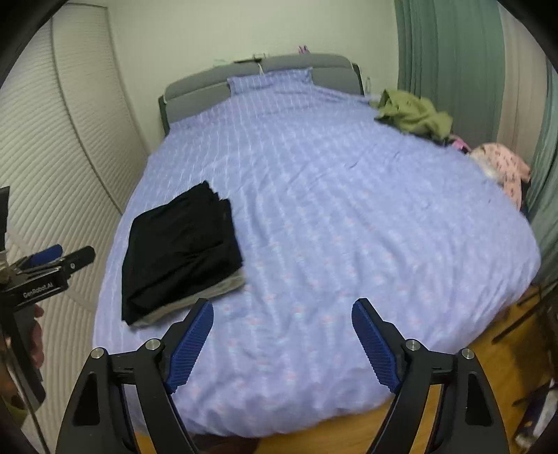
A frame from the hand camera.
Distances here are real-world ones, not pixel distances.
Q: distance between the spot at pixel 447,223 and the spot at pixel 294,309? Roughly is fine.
516 mm.

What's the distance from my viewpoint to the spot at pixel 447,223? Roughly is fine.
505 mm.

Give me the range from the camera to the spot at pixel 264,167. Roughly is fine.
735 mm.

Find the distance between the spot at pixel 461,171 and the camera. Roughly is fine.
679 mm.

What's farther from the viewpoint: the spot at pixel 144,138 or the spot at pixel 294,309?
The spot at pixel 144,138.

